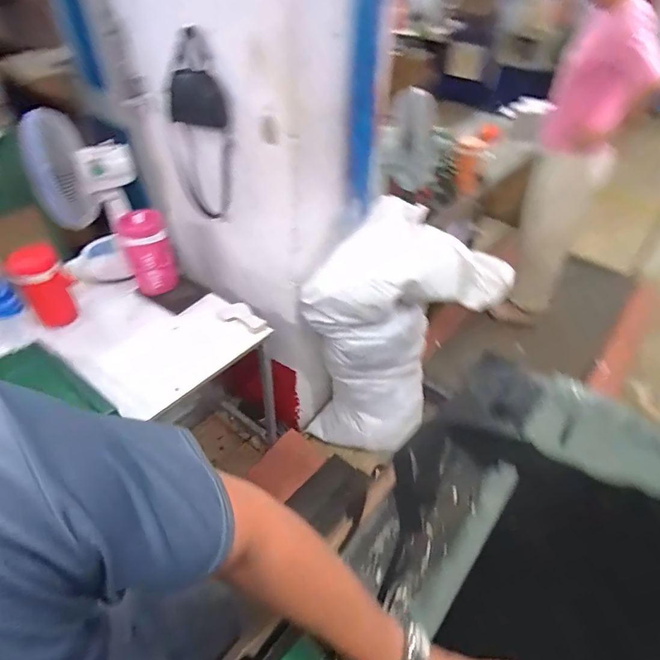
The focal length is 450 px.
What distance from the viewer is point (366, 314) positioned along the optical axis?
1.381 m

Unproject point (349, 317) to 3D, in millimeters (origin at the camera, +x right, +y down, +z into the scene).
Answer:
(62, -41, 1410)

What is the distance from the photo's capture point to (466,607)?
0.612m

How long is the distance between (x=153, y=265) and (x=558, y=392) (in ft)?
3.971

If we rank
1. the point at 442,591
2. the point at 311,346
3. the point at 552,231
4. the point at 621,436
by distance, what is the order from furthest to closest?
the point at 552,231 → the point at 311,346 → the point at 621,436 → the point at 442,591

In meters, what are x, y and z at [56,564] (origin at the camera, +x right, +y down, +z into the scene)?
(-0.124, 0.106, 0.202)

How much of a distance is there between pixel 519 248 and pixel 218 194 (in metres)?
1.374

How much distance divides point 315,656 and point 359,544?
0.158 meters

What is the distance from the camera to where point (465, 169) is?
2.192 m

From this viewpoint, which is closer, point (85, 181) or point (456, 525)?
point (456, 525)

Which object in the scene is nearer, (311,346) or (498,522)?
(498,522)

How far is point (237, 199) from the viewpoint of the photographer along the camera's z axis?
1396 millimetres

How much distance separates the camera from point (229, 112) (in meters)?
1.214

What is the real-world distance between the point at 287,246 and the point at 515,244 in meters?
1.174

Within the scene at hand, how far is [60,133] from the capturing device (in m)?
1.345

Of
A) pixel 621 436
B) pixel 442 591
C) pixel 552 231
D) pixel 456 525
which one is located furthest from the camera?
pixel 552 231

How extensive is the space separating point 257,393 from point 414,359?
2.354 feet

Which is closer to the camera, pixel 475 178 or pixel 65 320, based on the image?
pixel 65 320

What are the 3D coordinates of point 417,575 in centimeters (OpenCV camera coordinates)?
(12.0, 33.8, 61.5)

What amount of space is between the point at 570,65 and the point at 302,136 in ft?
4.161

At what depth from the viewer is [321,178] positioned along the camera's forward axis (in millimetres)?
1340

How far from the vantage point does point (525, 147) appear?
2.296 metres

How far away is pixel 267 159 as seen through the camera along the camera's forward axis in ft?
4.142
